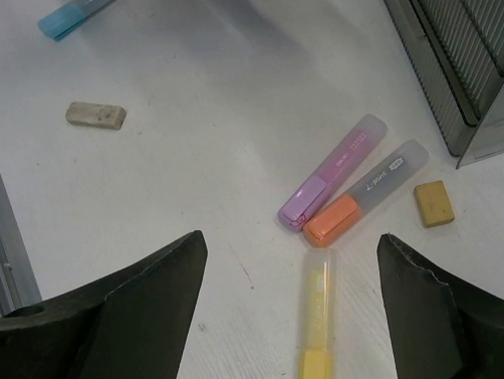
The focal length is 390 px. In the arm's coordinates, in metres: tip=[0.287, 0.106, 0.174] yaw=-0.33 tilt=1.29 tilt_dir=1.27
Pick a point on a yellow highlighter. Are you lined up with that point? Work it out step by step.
Yellow highlighter: pixel (317, 340)
Where the gripper would land, going straight down: (317, 300)
Offset right in the image ≈ 0.000 m
Offset up in the image ≈ -0.027 m
Image right, in the arm's axes = (cos(yaw), sin(yaw)) = (cos(-0.33), sin(-0.33)) = (0.946, -0.324)
Image up, in the arm's axes = (-sin(yaw), cos(yaw)) = (0.324, 0.946)
Move = offset right × image right + offset up × image up = 0.000 × (0.946, -0.324) + (-0.027) × (0.324, 0.946) = (-0.009, -0.026) m
Goal = tip + move = (0.287, 0.106) + (-0.009, -0.026) = (0.278, 0.080) m
Length of the move = √((-0.009)² + (-0.026)²) = 0.028 m
Lined up (within 0.02 m)? 0.028 ≥ 0.02, so no
